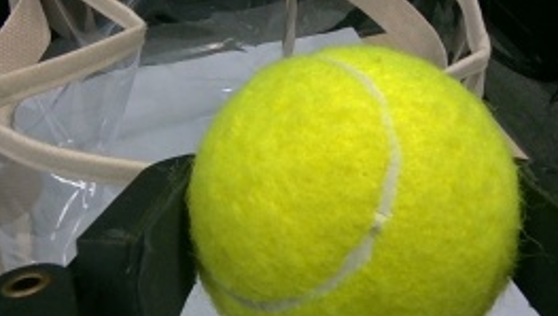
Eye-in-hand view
<question>Is the yellow tennis ball at (353, 213) more in the foreground than point (134, 168)? Return JSON.</question>
<answer>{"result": true}</answer>
<question>In this picture, how far from the camera is point (291, 20)? Answer in centimeters. Roughly is fine. Return JSON.</question>
<answer>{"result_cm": 37}</answer>
<question>I need to know which is nearer the camera, point (387, 196) or point (11, 149). Return JSON.</question>
<answer>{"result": "point (387, 196)"}</answer>
